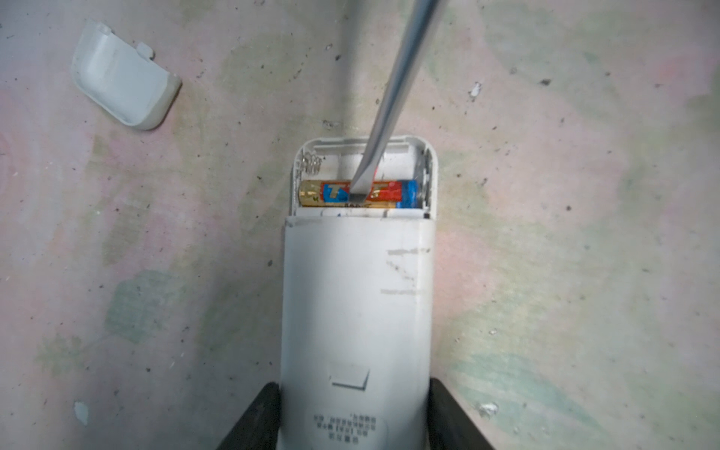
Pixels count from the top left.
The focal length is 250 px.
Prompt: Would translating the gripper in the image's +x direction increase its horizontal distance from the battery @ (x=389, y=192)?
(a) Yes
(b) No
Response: b

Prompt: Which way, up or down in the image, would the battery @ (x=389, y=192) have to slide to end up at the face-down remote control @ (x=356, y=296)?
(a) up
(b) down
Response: b

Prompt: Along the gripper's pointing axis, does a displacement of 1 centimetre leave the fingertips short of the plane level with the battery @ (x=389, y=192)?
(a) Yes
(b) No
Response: a

